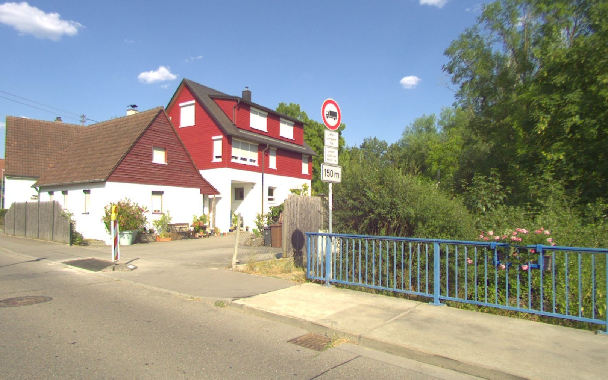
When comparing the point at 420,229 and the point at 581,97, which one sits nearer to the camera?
the point at 420,229

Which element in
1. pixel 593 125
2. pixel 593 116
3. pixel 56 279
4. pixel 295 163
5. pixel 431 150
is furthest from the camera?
pixel 431 150

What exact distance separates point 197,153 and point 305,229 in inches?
635

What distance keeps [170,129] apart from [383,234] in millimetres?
16457

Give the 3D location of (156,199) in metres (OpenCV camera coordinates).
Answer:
(-7.96, 0.49, 19.74)

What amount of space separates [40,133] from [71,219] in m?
25.5

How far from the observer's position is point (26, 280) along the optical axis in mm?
8438

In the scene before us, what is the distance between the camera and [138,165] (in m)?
18.8

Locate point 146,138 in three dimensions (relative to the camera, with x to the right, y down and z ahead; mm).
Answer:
(-8278, -2635, 19228)

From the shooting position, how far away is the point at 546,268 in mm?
5088

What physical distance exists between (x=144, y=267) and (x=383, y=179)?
22.7 feet

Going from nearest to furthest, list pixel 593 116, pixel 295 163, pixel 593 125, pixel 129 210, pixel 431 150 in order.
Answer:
pixel 593 125 < pixel 593 116 < pixel 129 210 < pixel 295 163 < pixel 431 150

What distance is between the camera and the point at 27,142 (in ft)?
109

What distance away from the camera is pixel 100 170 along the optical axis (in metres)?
18.4

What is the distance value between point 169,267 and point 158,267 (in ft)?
1.39

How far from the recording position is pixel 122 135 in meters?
20.4

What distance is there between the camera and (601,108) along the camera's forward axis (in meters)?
12.5

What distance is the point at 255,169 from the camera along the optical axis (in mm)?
26280

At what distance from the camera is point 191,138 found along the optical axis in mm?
25776

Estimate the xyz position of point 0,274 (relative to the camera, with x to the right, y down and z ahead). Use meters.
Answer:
(-7.87, 2.13, 9.15)

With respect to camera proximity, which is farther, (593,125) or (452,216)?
(593,125)

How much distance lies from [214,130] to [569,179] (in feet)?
62.5

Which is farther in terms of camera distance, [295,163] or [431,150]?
[431,150]
